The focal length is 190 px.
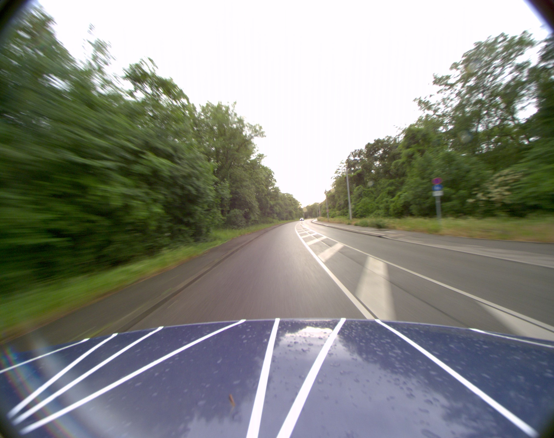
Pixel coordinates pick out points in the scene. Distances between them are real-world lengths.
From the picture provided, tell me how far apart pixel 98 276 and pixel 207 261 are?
3377 millimetres

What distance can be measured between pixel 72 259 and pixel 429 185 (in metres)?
22.5

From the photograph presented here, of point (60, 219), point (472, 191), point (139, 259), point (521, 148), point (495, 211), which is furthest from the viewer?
point (521, 148)

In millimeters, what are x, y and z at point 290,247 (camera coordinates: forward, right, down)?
(11267, 713, 1524)

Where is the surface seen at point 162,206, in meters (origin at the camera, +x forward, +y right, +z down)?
(8.29, -4.91, -0.61)

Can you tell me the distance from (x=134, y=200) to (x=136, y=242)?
1894mm

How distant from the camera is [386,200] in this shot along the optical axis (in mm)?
27212

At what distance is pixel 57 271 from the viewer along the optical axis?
5075 mm

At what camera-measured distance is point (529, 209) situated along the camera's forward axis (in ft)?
43.1

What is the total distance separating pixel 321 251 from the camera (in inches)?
382

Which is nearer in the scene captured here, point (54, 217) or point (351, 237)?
point (54, 217)

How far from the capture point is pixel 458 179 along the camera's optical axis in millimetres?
15672

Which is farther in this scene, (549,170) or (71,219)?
(549,170)

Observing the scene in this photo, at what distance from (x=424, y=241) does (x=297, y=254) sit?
24.5 ft

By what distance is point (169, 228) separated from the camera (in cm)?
952

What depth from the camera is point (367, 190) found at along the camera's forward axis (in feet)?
120

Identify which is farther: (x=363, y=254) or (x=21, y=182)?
(x=363, y=254)

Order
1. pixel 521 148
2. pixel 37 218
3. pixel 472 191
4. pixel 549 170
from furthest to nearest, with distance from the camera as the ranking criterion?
pixel 521 148
pixel 472 191
pixel 549 170
pixel 37 218

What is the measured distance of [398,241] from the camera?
11614 mm

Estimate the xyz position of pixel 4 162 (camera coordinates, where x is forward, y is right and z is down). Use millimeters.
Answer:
(3130, -4405, -935)

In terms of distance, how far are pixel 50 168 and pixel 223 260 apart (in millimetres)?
5358

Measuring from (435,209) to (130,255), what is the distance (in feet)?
79.1

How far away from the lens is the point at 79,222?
18.8 feet
